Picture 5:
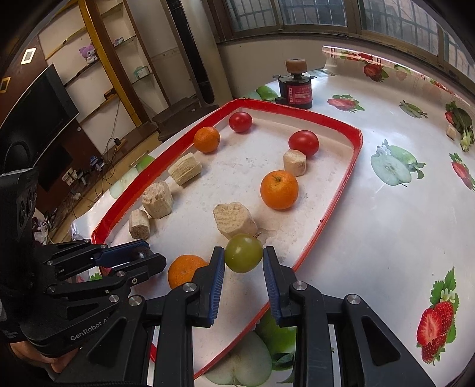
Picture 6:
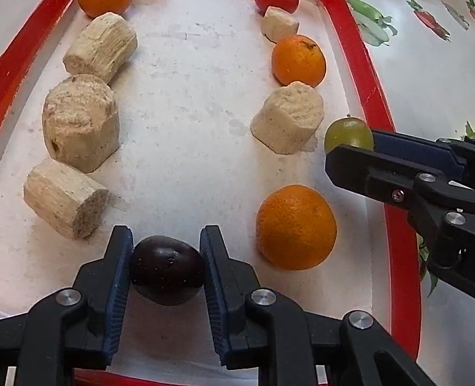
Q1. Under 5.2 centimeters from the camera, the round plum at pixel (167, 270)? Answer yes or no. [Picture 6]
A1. no

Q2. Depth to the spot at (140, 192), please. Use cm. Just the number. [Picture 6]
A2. 13.9

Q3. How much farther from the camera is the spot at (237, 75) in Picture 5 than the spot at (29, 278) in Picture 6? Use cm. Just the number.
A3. 151.2

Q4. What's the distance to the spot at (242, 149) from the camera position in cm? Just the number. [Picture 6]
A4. 16.5

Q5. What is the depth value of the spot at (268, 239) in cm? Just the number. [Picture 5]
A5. 15.4

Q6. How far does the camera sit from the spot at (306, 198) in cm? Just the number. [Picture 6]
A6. 12.9

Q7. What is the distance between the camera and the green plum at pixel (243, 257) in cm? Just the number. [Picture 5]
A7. 11.4

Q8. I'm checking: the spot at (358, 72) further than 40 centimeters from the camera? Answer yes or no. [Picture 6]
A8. no

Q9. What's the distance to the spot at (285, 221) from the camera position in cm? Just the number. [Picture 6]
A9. 12.4

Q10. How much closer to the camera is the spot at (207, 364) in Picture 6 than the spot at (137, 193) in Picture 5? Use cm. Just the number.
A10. 9.2

